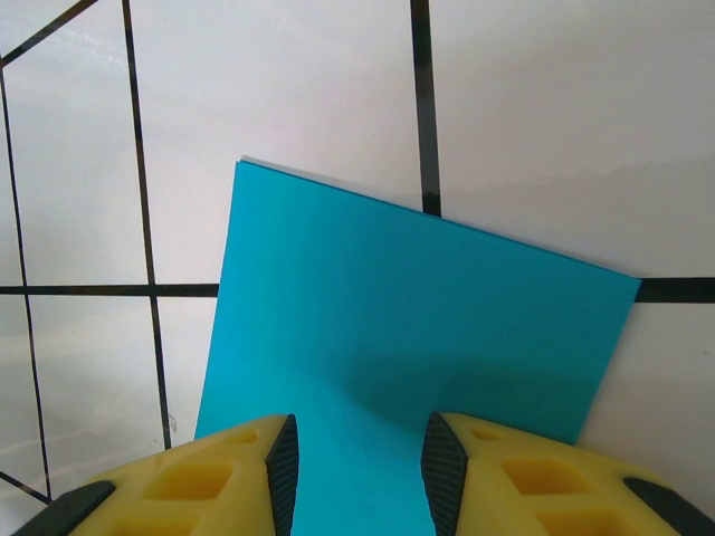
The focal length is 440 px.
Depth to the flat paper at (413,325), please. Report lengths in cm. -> 9.3
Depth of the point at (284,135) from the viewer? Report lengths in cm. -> 10.8
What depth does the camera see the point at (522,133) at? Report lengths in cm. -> 7.8
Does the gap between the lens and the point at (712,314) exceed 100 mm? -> No.
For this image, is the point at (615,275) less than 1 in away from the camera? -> No.
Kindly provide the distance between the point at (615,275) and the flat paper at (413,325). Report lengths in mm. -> 39
